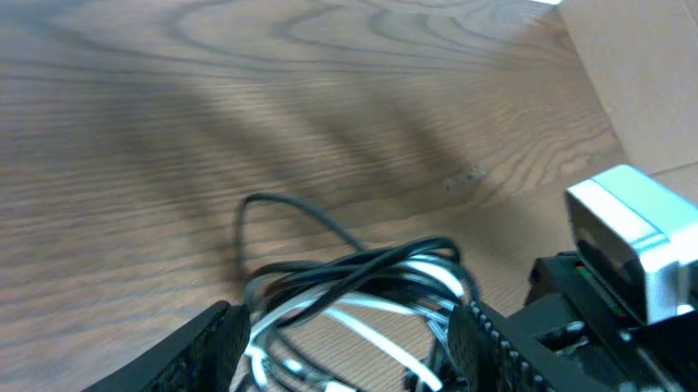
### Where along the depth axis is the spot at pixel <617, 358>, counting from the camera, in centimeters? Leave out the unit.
13.2

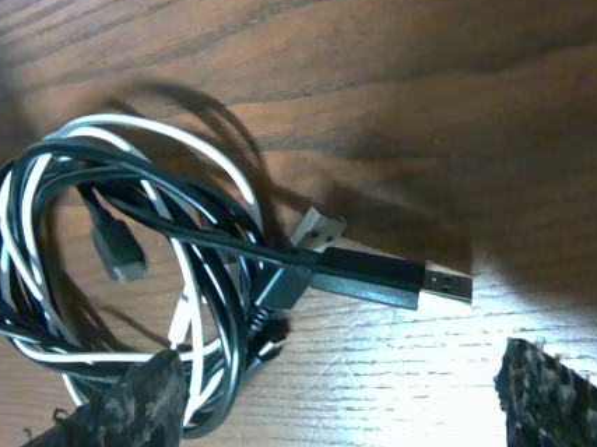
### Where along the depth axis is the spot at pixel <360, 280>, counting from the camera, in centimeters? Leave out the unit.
11.4

